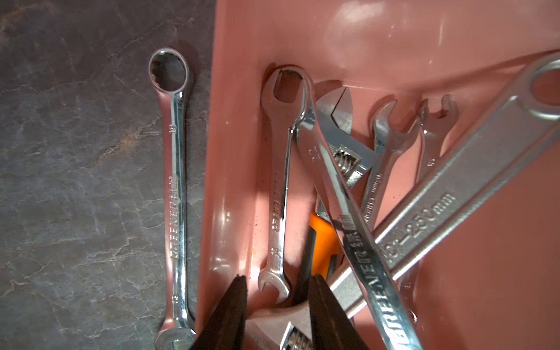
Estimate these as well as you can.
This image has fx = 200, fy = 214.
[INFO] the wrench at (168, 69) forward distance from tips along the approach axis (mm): 98
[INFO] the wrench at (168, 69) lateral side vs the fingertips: left
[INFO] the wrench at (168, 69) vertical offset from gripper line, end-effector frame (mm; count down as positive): -86
